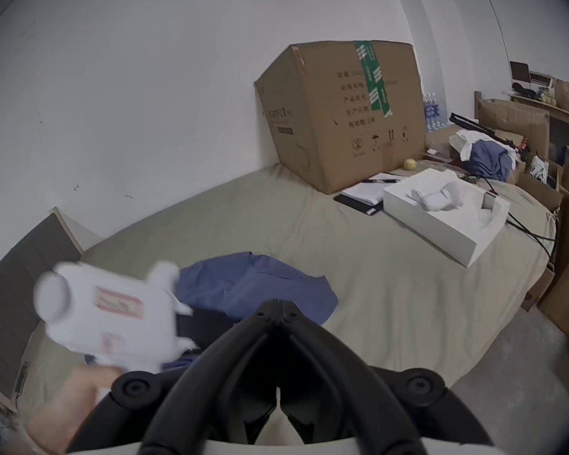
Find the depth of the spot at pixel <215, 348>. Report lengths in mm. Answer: That's 66 mm.
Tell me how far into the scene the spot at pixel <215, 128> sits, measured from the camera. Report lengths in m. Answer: Its depth is about 0.986 m.
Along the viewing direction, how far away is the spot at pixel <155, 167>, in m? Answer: The spot at pixel <155, 167> sits about 0.965 m away.
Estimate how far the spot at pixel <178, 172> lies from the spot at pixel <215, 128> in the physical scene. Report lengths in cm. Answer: 32.0 cm
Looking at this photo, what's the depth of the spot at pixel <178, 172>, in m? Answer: Looks like 1.023 m.
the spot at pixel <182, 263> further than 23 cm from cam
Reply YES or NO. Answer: YES
